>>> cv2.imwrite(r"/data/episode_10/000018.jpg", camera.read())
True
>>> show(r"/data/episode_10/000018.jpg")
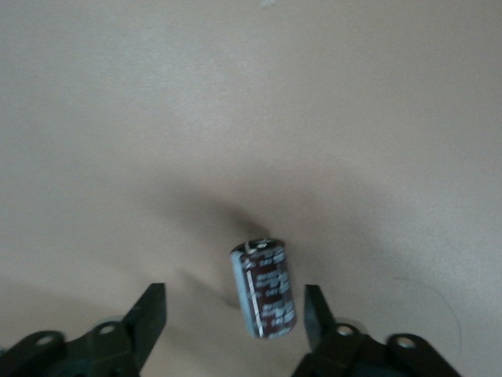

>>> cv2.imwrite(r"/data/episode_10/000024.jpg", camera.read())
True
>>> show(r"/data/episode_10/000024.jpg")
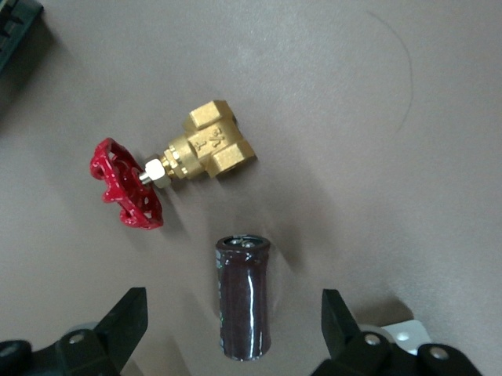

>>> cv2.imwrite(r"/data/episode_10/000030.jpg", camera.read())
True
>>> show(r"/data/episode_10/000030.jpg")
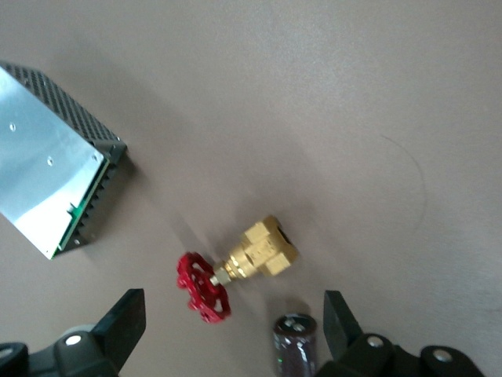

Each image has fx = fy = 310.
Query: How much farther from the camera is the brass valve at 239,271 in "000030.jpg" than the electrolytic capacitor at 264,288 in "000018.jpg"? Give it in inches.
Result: 1.6 inches
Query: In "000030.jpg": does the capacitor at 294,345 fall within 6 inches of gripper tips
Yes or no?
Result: Yes
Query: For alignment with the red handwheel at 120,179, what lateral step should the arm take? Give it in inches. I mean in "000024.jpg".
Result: Left by 2.1 inches
